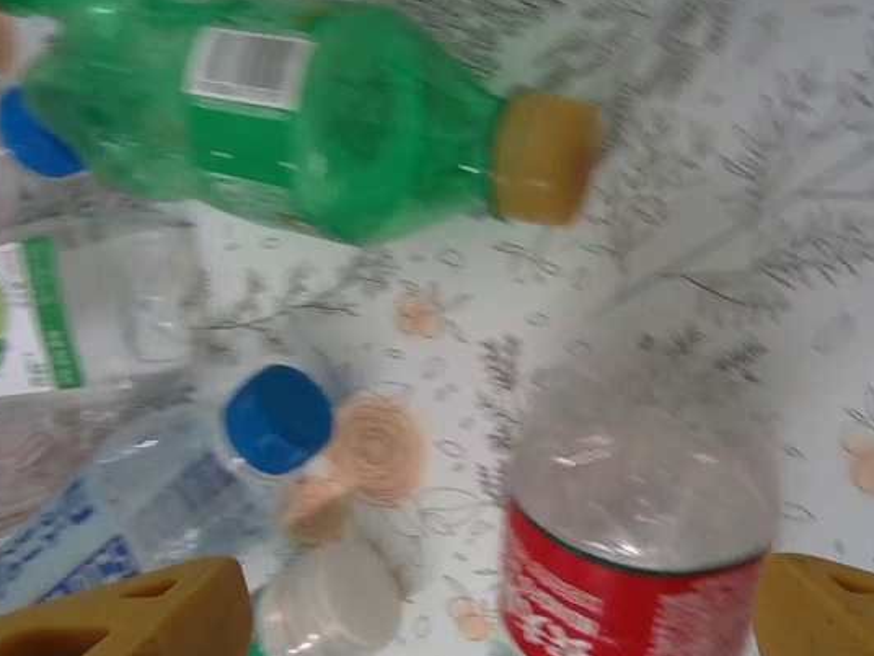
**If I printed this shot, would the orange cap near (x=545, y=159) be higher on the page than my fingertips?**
yes

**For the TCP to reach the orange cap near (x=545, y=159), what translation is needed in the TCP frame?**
0.4 inches to the right, 1.9 inches up and 3.1 inches forward

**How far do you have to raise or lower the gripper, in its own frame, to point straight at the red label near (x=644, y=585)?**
0.9 inches down

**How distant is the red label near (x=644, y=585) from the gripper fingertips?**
1.7 inches

